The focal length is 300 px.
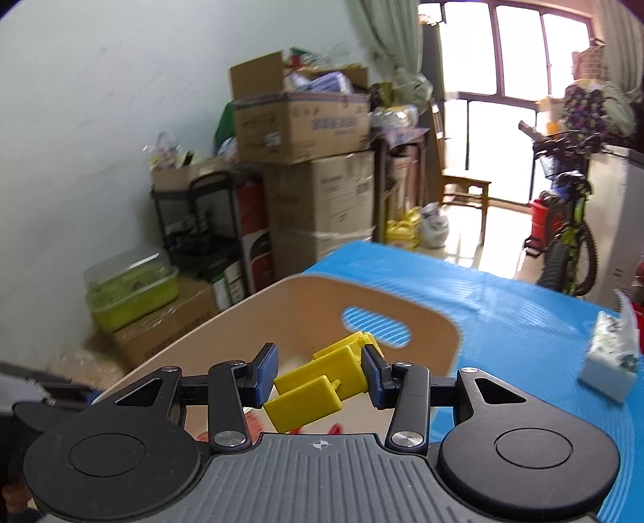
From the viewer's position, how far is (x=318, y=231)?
3.345 ft

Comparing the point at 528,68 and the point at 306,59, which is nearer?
the point at 306,59

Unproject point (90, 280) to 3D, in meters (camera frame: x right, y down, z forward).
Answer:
(-0.759, -0.013, 0.778)

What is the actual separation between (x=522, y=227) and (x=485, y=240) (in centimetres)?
61.7

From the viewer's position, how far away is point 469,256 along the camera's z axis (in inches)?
64.02

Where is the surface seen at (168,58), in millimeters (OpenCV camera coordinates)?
(-664, -979, 898)

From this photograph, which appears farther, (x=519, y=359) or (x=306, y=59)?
(x=306, y=59)

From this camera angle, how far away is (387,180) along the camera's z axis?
4.517 ft

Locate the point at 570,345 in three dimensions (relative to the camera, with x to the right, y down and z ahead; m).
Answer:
(0.386, 0.095, 0.341)

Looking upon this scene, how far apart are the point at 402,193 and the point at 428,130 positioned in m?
0.505

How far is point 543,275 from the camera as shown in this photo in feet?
1.776

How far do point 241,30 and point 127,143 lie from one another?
0.851m

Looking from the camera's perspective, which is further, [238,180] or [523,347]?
[238,180]

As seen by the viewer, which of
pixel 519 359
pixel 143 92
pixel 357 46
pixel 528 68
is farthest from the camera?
pixel 528 68

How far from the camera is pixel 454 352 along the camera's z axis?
0.235 metres

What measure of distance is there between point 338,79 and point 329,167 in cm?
33.8

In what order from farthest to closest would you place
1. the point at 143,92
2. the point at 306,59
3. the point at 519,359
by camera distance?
the point at 306,59 > the point at 143,92 > the point at 519,359

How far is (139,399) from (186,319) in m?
0.957

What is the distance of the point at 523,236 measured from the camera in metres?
1.885

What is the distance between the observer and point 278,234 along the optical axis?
113.7cm

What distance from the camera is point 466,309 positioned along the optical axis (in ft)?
1.477

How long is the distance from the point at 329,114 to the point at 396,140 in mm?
414

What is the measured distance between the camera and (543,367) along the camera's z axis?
0.319m
